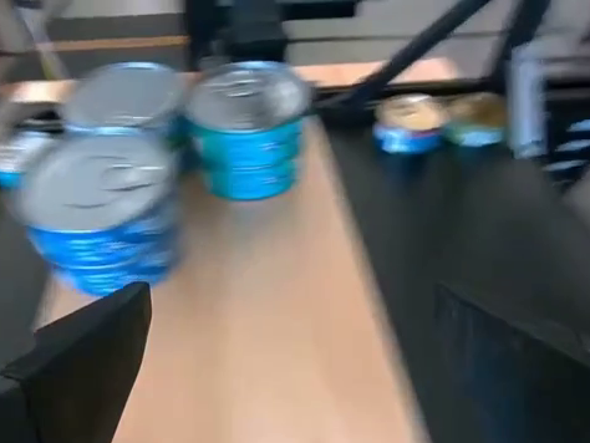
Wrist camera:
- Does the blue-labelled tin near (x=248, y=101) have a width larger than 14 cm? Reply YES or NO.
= NO
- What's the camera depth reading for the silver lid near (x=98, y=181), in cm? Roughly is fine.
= 22
